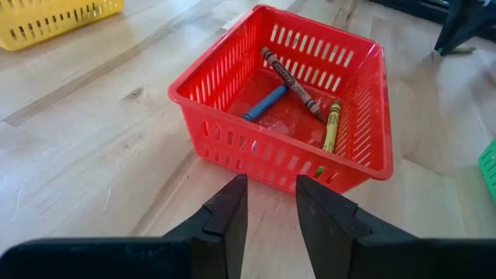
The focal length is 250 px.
Question: depth of the red basket at (269, 149)
Answer: Close to 12.5 centimetres.

Question: To grasp the red basket at (269, 149), what opening width is needed?
Answer: I'd put it at 11.2 centimetres.

